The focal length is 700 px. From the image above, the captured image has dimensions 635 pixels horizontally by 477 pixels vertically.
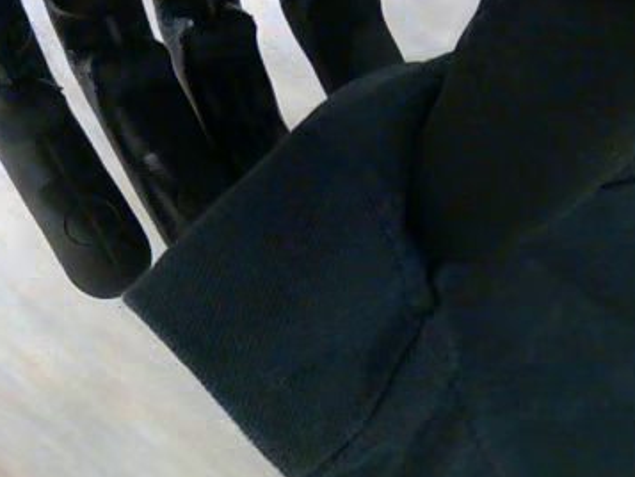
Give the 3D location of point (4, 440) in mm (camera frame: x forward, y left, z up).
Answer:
(548, 254, -164)

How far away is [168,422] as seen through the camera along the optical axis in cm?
57.4

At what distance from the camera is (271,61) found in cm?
69.2

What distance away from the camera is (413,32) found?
728mm

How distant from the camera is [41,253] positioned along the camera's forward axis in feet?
1.962

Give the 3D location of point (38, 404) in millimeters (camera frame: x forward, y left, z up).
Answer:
(560, 231, -137)

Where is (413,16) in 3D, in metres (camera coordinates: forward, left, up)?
(0.734, -0.098, 0.226)

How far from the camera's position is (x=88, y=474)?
55.1 cm

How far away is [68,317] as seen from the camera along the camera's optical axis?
1.922ft

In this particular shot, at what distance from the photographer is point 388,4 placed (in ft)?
2.403

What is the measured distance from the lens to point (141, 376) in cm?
58.2

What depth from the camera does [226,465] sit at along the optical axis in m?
0.572
